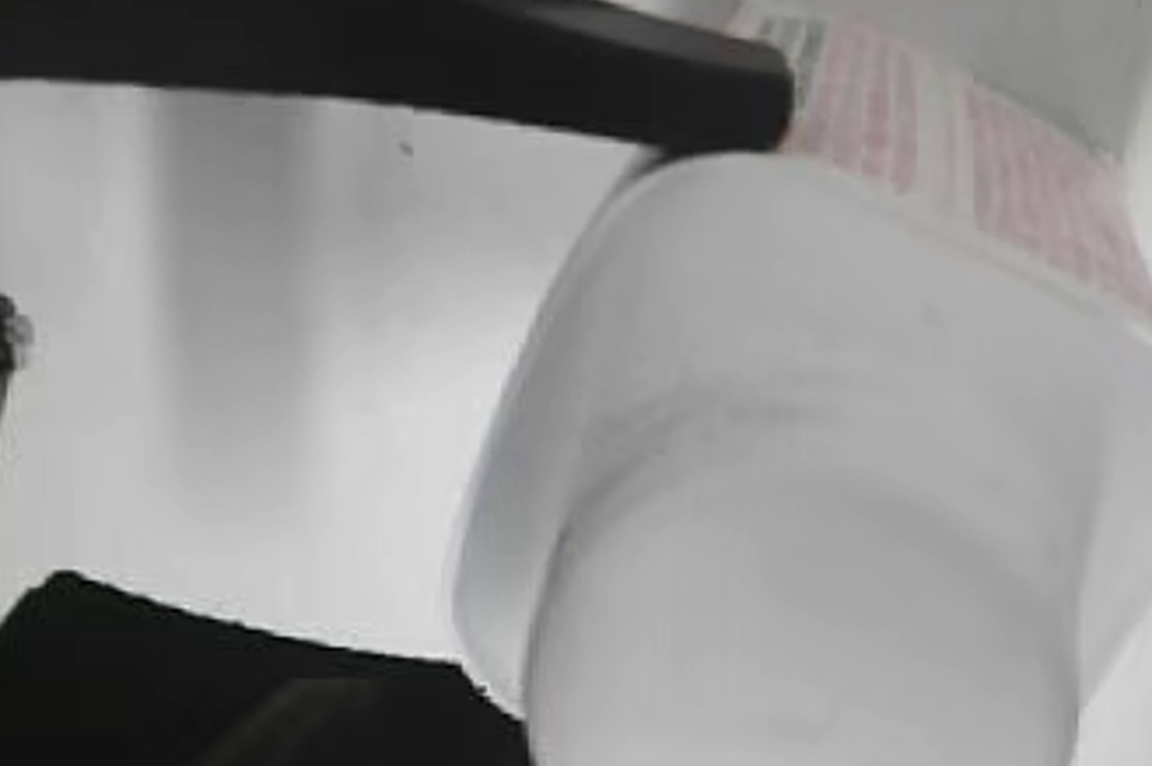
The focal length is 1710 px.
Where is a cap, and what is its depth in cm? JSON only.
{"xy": [807, 669], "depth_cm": 11.6}
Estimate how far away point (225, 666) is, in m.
0.16
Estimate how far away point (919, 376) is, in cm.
12.4
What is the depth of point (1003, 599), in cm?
11.3
